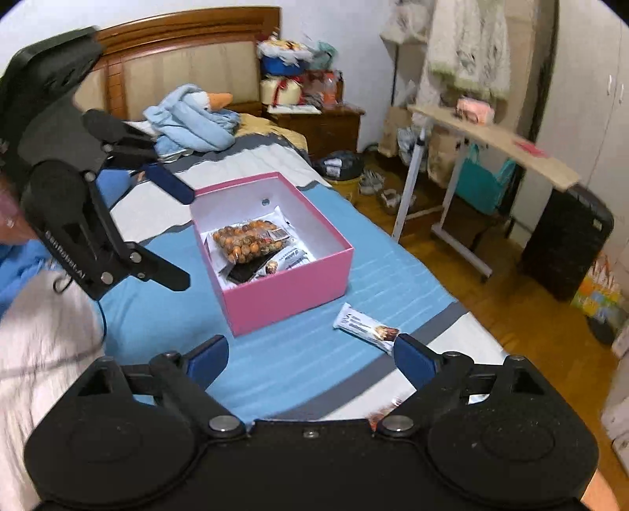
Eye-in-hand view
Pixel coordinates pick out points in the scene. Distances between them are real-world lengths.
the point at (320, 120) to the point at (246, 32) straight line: 60 cm
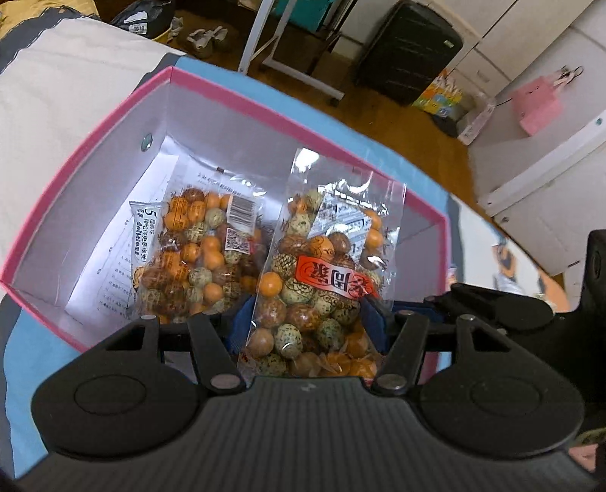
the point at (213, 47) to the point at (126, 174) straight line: 114 cm
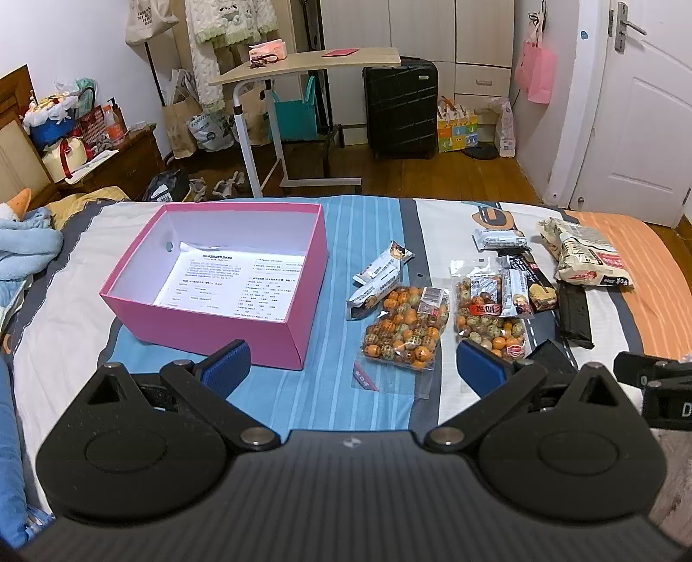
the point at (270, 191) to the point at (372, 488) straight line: 144 cm
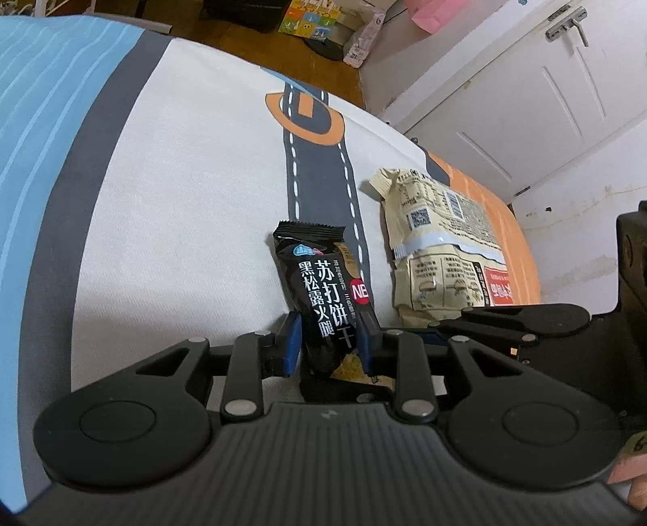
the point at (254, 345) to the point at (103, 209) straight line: 12 cm
